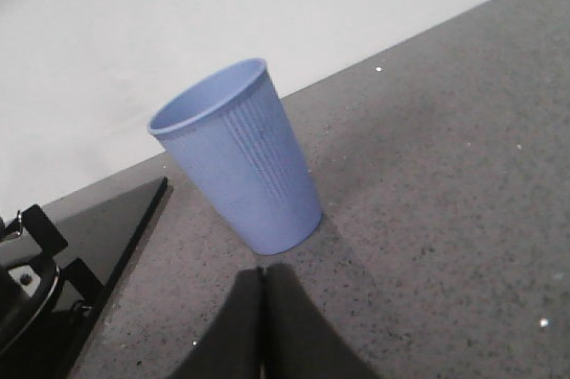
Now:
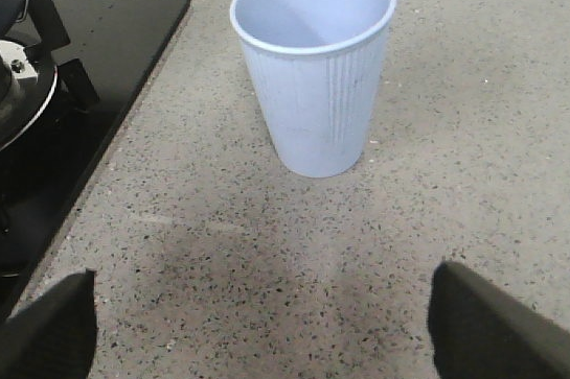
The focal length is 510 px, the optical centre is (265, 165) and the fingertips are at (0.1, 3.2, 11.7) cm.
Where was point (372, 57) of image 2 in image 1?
[265, 108]
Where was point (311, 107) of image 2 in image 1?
[234, 169]
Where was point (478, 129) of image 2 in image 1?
[418, 155]
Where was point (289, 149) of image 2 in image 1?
[248, 230]
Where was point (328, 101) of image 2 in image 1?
[245, 157]
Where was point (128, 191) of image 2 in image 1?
[121, 334]
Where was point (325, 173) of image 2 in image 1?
[292, 242]
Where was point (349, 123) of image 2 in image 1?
[281, 176]
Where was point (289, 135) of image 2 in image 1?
[236, 211]
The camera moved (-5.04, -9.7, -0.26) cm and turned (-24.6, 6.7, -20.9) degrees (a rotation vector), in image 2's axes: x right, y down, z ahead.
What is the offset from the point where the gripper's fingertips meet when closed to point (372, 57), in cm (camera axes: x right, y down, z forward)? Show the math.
In image 1: (265, 108)
Lens distortion: small
Corrected for the turn = (265, 108) rotated by (24.6, -6.7, 20.9) degrees = (269, -144)
Disparity in y = -144 − 57 = -201 px
Pixels from centre = -144 − 165 = -309 px
Depth = (focal length × move down − pixels from centre × move ahead) / disparity = (510 × (-9.7) − (-309) × (-0.26)) / (-201) = (-4947 − 80.34) / (-201) = -5027.34 / (-201) = 25.0 cm
Right of the camera = (x − centre x) × depth / focal length = (372 − 265) × 25.0 / 510 = 5.2 cm
Down from the camera = (y − centre y) × depth / focal length = (57 − 165) × 25.0 / 510 = -5.3 cm
From the fingertips = (right, down, depth) − fingertips = (5.2, -5.3, 25.0) − (0.1, 3.2, 11.7) = (5.1, -8.5, 13.3) cm
If I closed now, would that point be between the fingertips? no
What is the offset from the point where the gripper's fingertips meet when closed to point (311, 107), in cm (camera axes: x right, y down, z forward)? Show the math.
In image 1: (234, 169)
Lens distortion: small
Corrected for the turn = (234, 169) rotated by (24.6, -6.7, 20.9) degrees = (212, -85)
Disparity in y = -85 − 107 = -192 px
Pixels from centre = -85 − 165 = -250 px
Depth = (focal length × move down − pixels from centre × move ahead) / disparity = (510 × (-9.7) − (-250) × (-0.26)) / (-192) = (-4947 − 65) / (-192) = -5012 / (-192) = 26.1 cm
Right of the camera = (x − centre x) × depth / focal length = (311 − 265) × 26.1 / 510 = 2.4 cm
Down from the camera = (y − centre y) × depth / focal length = (107 − 165) × 26.1 / 510 = -3.0 cm
From the fingertips = (right, down, depth) − fingertips = (2.4, -3.0, 26.1) − (0.1, 3.2, 11.7) = (2.3, -6.2, 14.4) cm
If I closed now, would that point be between the fingertips? no
